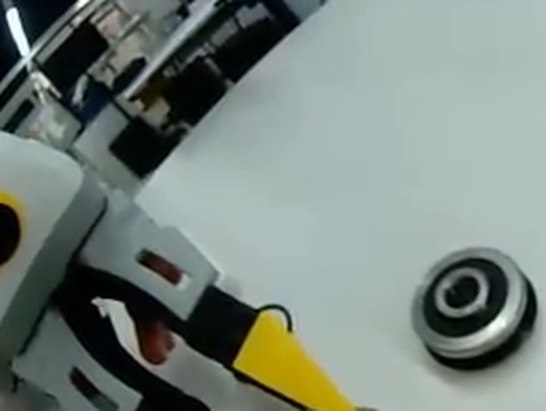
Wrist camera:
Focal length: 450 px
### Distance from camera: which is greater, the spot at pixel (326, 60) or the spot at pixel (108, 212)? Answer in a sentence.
Between the spot at pixel (326, 60) and the spot at pixel (108, 212), the greater distance from the camera belongs to the spot at pixel (326, 60).

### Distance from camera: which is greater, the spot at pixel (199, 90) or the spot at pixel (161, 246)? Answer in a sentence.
Between the spot at pixel (199, 90) and the spot at pixel (161, 246), the greater distance from the camera belongs to the spot at pixel (199, 90).

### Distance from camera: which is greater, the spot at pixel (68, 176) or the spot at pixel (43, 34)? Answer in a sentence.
Between the spot at pixel (68, 176) and the spot at pixel (43, 34), the greater distance from the camera belongs to the spot at pixel (43, 34).

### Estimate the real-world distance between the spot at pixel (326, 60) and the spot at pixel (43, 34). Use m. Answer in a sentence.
The direct distance between the spot at pixel (326, 60) and the spot at pixel (43, 34) works out to 5.577 m.

